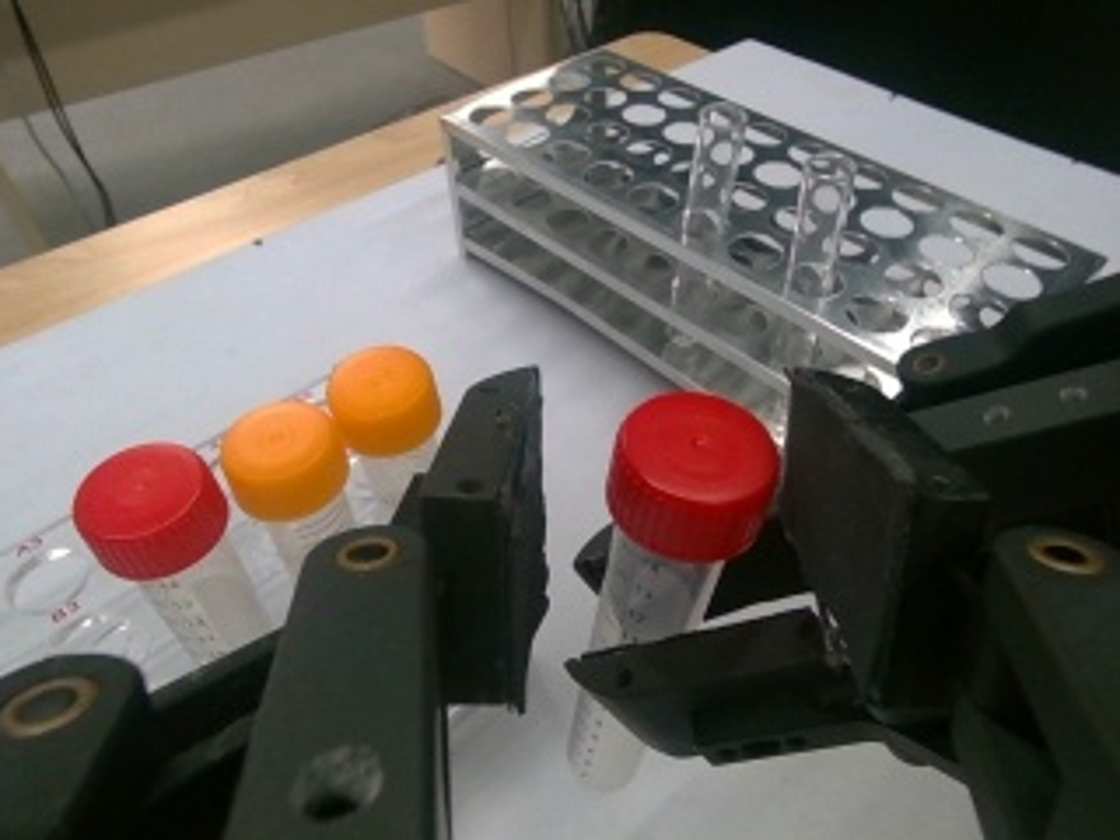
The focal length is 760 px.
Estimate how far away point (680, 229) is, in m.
0.268
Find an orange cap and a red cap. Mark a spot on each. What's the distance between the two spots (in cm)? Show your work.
Orange cap: at (379, 393), depth ~ 14.4 cm
Red cap: at (694, 470), depth ~ 9.4 cm
Offset in the image plane ~ 5.4 cm
Depth offset = 14.4 - 9.4 = 5.0 cm
Straight-line distance = sqrt(offset in the image plane**2 + depth offset**2) = sqrt(5.4**2 + 5.0**2) = 7.4 cm
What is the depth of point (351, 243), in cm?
38.7
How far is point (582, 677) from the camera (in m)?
0.114
